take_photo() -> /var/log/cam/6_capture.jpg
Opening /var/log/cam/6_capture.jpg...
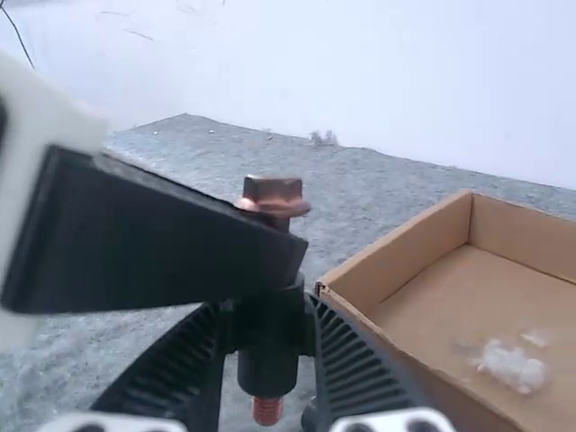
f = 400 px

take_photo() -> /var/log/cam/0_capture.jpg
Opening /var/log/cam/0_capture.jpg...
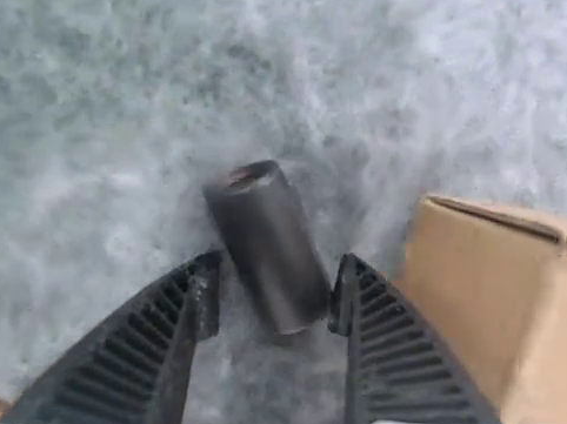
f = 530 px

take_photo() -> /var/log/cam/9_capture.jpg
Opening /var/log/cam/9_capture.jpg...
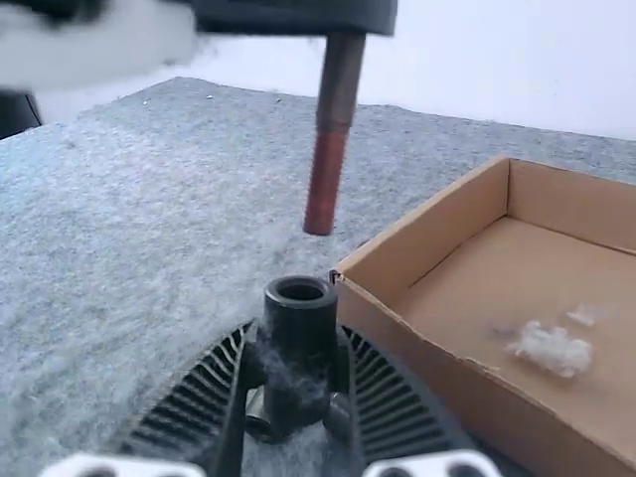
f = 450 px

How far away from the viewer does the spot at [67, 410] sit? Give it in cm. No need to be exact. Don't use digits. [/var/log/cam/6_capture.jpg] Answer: Eighteen centimetres
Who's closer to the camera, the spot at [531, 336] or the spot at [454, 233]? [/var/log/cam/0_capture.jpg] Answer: The spot at [531, 336]
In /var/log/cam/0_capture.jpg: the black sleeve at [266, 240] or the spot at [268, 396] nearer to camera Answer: The black sleeve at [266, 240]
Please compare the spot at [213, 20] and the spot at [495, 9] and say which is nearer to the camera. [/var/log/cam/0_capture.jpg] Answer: The spot at [213, 20]
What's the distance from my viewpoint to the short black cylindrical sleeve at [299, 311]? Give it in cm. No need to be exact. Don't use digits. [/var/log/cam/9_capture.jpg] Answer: Eleven centimetres
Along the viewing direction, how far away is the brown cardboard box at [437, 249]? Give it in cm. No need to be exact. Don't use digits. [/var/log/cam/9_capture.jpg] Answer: Twenty-four centimetres
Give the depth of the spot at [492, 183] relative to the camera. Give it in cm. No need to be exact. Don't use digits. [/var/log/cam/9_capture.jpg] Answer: Twenty-five centimetres
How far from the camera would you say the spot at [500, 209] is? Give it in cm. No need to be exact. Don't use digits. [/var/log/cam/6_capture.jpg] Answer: Twenty-six centimetres
